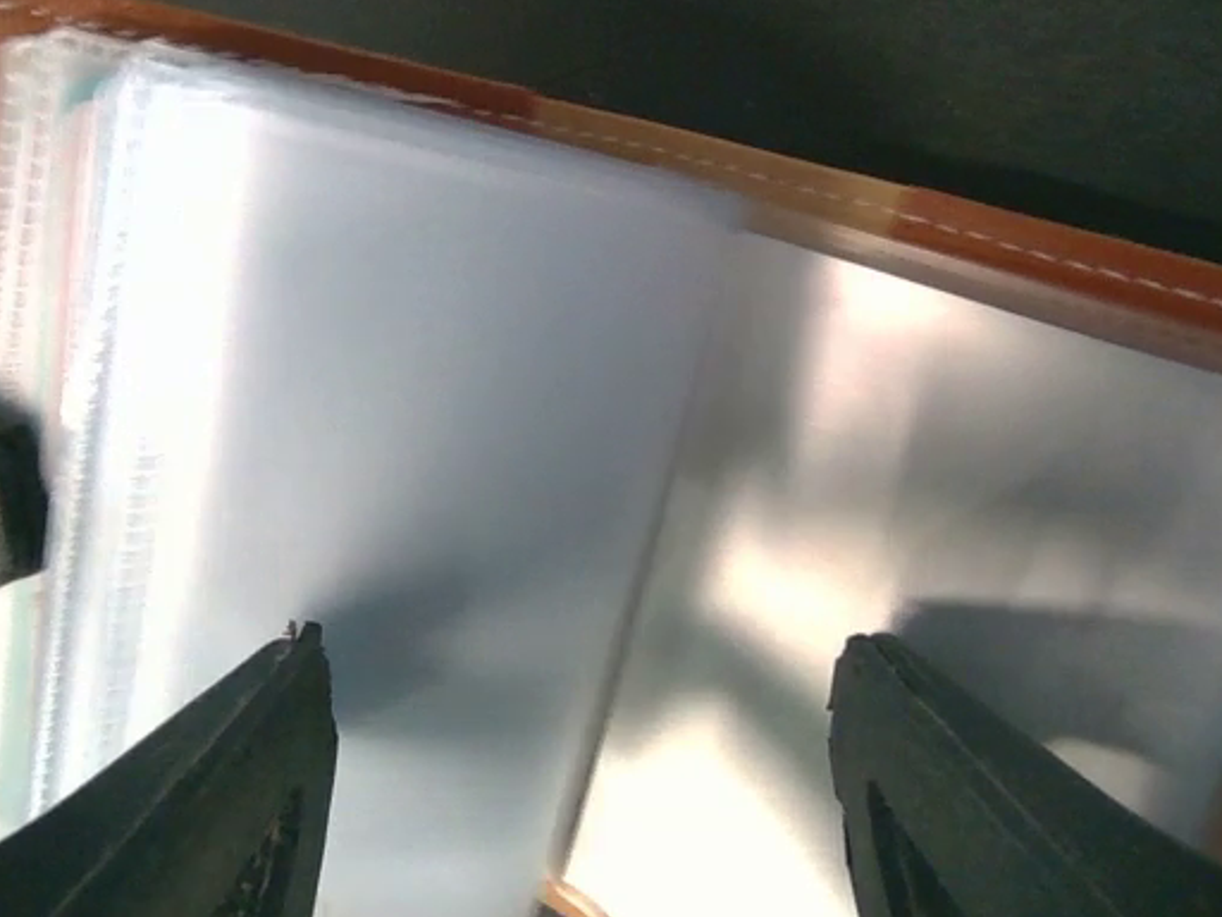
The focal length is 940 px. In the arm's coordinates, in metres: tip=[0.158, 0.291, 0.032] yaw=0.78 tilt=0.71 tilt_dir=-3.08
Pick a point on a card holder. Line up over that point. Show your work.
Card holder: at (1211, 316)
Where the gripper would land: (675, 635)
Gap right in the picture ≈ 0.054 m
Gap up in the picture ≈ 0.037 m
Picture right, in the arm's axes = (cos(yaw), sin(yaw)) = (cos(0.78), sin(0.78)) = (0.711, 0.703)
Picture up, in the arm's axes = (-sin(yaw), cos(yaw)) = (-0.703, 0.711)
Move = gap right × picture right + gap up × picture up = 0.054 × (0.711, 0.703) + 0.037 × (-0.703, 0.711) = (0.012, 0.064) m
Target = tip + move = (0.158, 0.291) + (0.012, 0.064) = (0.170, 0.355) m
Distance to move = √(0.012² + 0.064²) = 0.065 m
Lined up before moving (within 0.02 m)? 0.065 ≥ 0.02, so no
